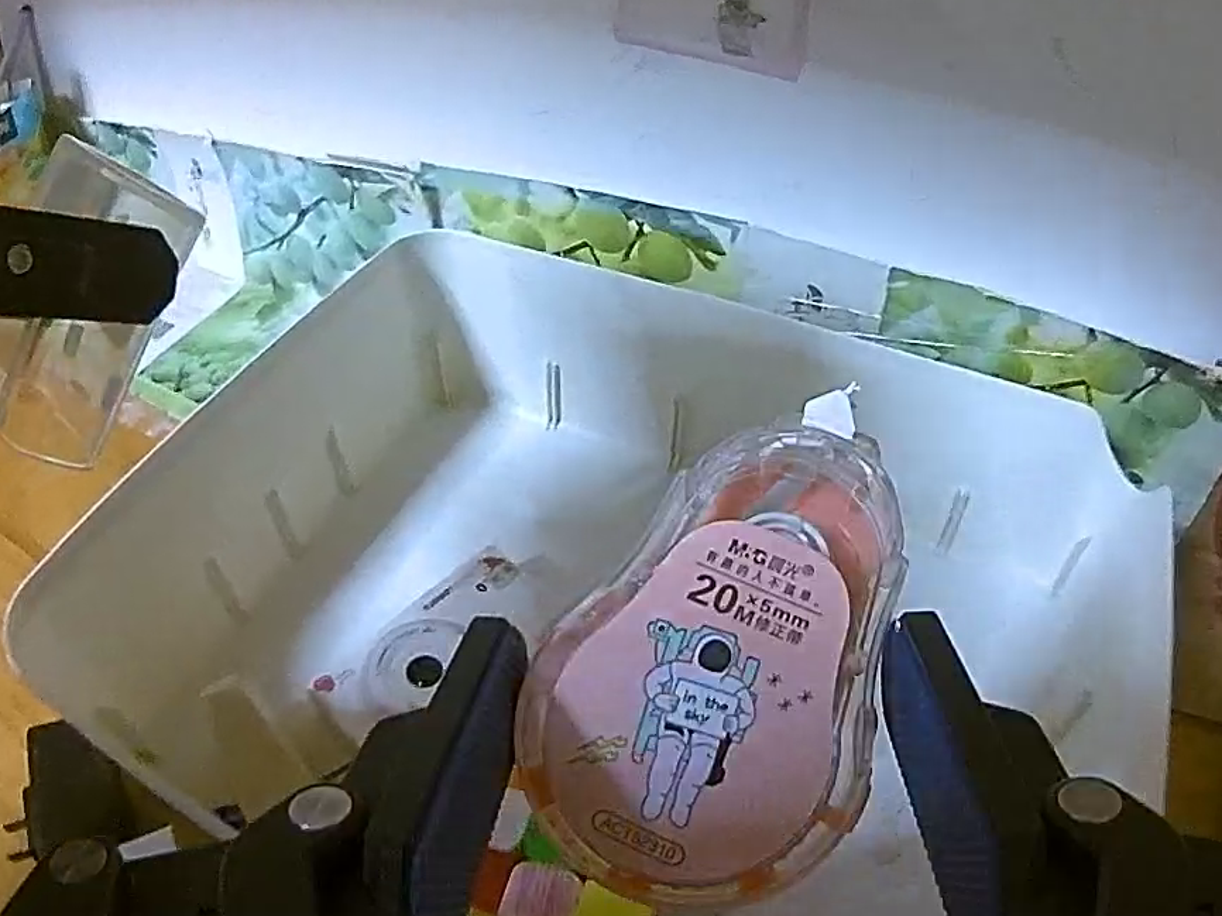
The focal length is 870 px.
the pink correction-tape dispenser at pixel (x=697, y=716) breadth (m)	0.04
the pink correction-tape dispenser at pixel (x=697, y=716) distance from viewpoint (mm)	107
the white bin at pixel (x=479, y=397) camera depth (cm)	39
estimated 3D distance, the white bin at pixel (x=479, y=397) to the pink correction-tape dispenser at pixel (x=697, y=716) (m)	0.31
